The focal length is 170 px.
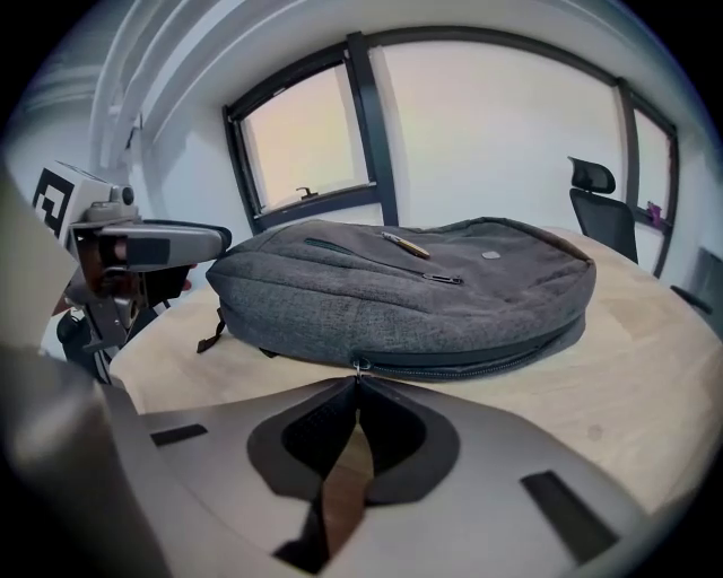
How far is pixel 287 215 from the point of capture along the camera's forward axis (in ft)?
3.081

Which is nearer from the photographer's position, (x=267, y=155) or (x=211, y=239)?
(x=211, y=239)

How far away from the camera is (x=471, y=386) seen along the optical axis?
0.363 ft

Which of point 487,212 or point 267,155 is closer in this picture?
point 487,212

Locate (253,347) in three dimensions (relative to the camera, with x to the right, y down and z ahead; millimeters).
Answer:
(-117, 60, 163)

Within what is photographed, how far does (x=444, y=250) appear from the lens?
21.8cm

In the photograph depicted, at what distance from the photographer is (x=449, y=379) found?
4.44 inches

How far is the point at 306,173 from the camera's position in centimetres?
84.0

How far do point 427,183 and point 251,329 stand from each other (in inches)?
36.01

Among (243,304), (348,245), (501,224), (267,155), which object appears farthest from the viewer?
(267,155)

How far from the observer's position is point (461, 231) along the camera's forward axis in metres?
0.285

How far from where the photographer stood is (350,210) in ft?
2.794

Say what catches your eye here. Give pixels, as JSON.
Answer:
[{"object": "grey backpack", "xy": [452, 292]}]

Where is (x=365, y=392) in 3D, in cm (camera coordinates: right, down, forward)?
(0.3, 6.0, 9.3)

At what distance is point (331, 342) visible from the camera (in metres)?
0.126

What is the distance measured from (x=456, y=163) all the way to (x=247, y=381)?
101.7cm

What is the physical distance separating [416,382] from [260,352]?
15.0 cm

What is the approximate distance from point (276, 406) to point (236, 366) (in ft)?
0.415
